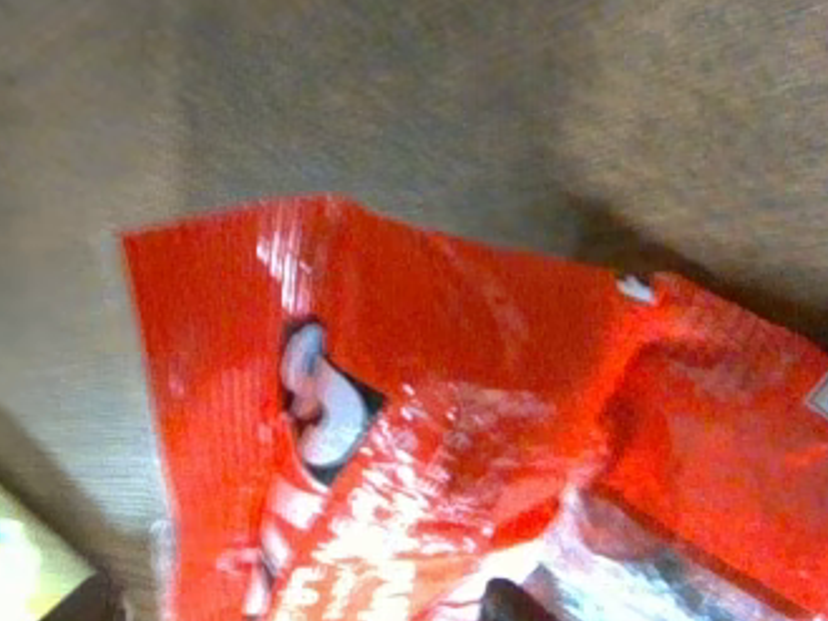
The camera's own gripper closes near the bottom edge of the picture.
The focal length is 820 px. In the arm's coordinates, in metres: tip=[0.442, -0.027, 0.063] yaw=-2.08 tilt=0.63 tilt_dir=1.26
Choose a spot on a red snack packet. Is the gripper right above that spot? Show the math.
Red snack packet: pixel (429, 388)
Spot straight below the gripper: (392, 504)
Error right in the picture ≈ 0.002 m
Error up in the picture ≈ 0.017 m
Picture right, in the arm's axes = (cos(yaw), sin(yaw)) = (cos(-2.08), sin(-2.08)) = (-0.487, -0.873)
Picture up, in the arm's axes = (-sin(yaw), cos(yaw)) = (0.873, -0.487)
Move = error right × picture right + error up × picture up = 0.002 × (-0.487, -0.873) + 0.017 × (0.873, -0.487) = (0.014, -0.010) m
New position = tip + move = (0.442, -0.027) + (0.014, -0.010) = (0.456, -0.037) m
Length of the move = √(0.014² + (-0.010)²) = 0.017 m
Lined up (within 0.02 m)? 0.017 < 0.02, so yes
